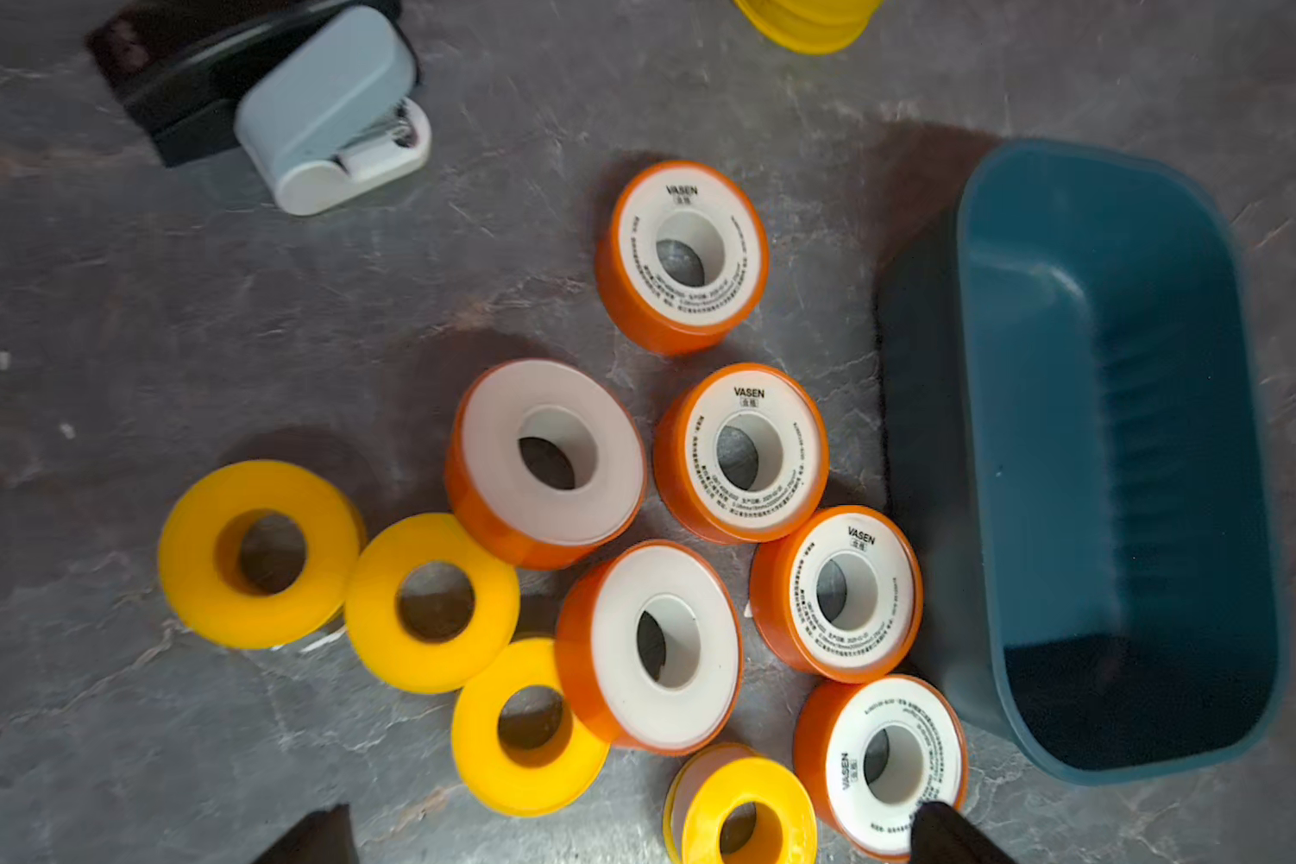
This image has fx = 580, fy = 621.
Question: Sweeping a sheet leftward across the whole view, which ends up covered last: the sealing tape roll located at (245, 619) or the orange roll located at (854, 647)?
Answer: the sealing tape roll

Question: Would turning the camera right swing it away from or toward the sealing tape roll located at (245, 619)?
Answer: away from

